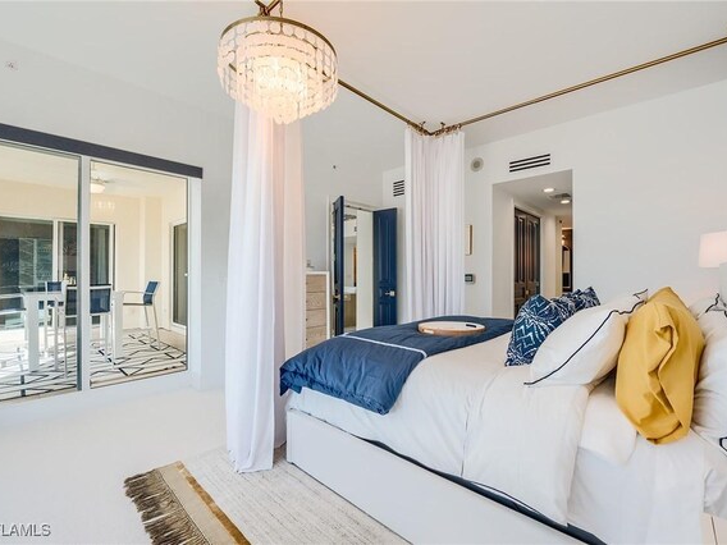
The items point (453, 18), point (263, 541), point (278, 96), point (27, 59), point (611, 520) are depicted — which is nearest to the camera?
point (611, 520)

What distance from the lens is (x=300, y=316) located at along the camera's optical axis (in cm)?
235

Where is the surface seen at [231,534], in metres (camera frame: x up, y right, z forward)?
(-1.14, -0.58, 1.54)

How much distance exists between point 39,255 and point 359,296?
3.72m

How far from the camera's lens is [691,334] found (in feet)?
3.55

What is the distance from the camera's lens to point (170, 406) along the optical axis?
3061 mm

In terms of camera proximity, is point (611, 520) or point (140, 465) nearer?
point (611, 520)

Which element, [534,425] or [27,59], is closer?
[534,425]

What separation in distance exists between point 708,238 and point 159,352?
5.76 metres

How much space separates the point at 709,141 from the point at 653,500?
11.1 feet

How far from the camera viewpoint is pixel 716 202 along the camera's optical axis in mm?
2871

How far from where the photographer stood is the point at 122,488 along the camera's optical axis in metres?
1.87

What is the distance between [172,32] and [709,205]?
4385 millimetres

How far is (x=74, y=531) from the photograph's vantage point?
157 cm

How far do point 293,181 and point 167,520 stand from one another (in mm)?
1935

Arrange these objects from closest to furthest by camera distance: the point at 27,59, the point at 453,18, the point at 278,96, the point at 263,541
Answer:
1. the point at 263,541
2. the point at 278,96
3. the point at 453,18
4. the point at 27,59

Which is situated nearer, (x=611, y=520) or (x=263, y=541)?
(x=611, y=520)

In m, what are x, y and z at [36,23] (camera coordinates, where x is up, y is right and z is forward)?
(1.65, -2.17, 2.37)

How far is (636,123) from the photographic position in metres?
3.22

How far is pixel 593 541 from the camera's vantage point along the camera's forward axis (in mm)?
1082

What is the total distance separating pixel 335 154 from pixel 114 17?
260cm

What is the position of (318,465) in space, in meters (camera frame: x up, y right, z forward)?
(-1.03, -0.24, 1.88)

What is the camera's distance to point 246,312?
6.70 feet
